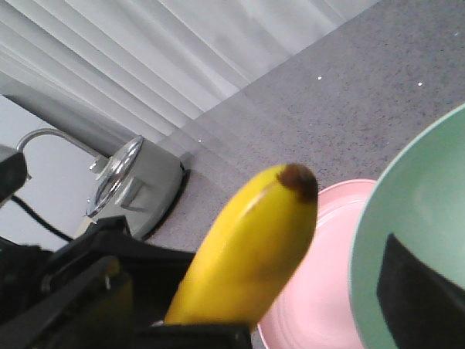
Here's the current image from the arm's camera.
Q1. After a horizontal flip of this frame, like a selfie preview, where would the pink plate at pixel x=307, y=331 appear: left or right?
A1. Left

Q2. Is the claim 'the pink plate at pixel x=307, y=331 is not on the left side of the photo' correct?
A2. Yes

